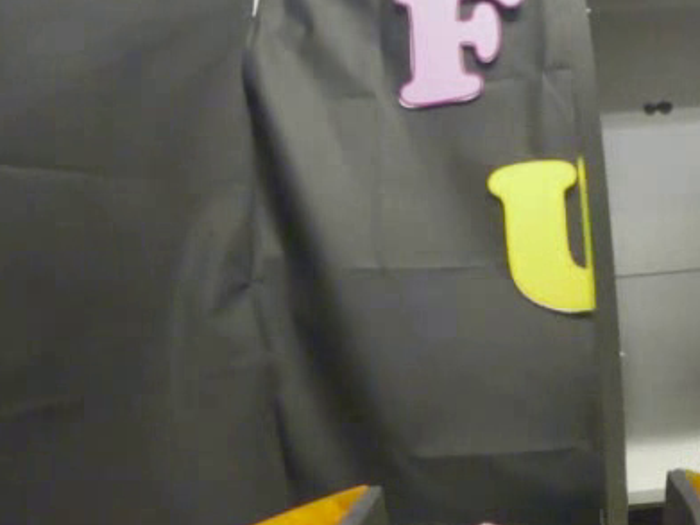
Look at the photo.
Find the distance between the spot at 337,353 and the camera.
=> about 100 centimetres
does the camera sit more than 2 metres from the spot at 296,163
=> no
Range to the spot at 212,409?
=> about 96 centimetres
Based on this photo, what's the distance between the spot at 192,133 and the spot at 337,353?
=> about 51 centimetres
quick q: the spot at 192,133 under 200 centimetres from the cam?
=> yes
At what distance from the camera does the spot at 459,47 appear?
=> about 99 centimetres
